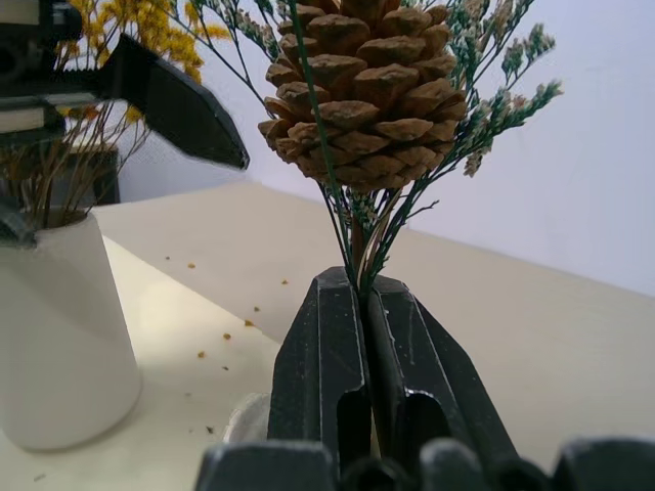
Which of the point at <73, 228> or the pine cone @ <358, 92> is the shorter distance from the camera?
the pine cone @ <358, 92>

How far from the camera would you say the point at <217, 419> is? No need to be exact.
268 millimetres

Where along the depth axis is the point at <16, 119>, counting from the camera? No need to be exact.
139 millimetres

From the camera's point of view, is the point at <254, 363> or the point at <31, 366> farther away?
the point at <254, 363>

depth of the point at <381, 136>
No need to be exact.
81 millimetres

